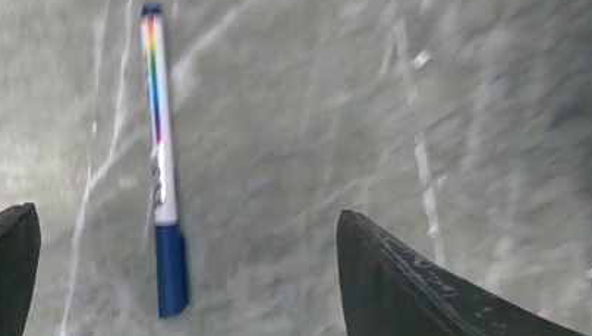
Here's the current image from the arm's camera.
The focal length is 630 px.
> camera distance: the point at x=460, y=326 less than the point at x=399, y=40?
Yep
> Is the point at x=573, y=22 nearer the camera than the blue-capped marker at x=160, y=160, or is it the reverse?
The blue-capped marker at x=160, y=160 is in front.
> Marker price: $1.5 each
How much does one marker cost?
One marker costs $1.5.
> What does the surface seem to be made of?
It looks like grey stone or marble with pale veins, though it could be an imitation.
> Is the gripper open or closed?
The gripper is open, with its fingers spread apart.
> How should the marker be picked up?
Grip it gently across the middle of its barrel, with the fingers on either side.
